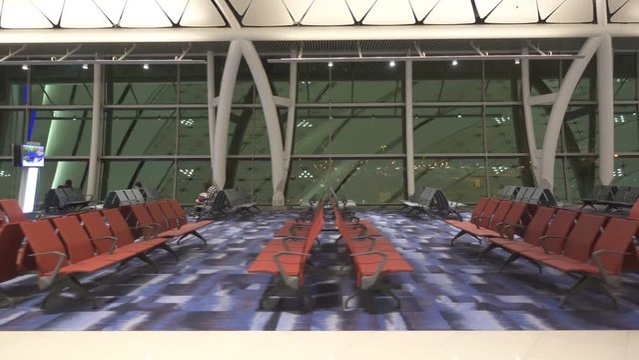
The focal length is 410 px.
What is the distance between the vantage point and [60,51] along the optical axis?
17219mm

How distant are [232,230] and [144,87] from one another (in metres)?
10.4

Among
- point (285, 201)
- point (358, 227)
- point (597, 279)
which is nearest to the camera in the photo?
point (597, 279)

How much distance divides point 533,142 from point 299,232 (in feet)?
42.4

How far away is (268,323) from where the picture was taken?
3.59m

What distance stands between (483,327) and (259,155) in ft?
45.9

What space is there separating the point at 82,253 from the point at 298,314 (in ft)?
8.56

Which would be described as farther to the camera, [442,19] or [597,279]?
[442,19]

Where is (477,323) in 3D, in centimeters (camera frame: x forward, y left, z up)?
(354, -136, -124)

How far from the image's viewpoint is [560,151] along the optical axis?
16406 mm

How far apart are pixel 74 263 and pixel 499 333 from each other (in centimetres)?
422

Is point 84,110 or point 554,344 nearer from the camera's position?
point 554,344

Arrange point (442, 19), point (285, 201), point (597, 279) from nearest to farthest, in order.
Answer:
1. point (597, 279)
2. point (442, 19)
3. point (285, 201)

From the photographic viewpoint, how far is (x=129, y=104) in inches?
675

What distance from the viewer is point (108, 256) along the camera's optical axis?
4.75 m

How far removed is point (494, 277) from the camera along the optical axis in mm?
5211

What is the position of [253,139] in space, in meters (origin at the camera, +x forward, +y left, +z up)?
(16.89, 2.73, 1.66)

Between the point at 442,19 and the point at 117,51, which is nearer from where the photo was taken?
the point at 442,19

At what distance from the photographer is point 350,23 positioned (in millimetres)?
12922

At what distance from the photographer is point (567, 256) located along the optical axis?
463 cm

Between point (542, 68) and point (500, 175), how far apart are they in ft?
15.7

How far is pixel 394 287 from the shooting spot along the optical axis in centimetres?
475

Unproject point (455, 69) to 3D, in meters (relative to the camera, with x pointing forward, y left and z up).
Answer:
(17.00, -5.64, 4.57)
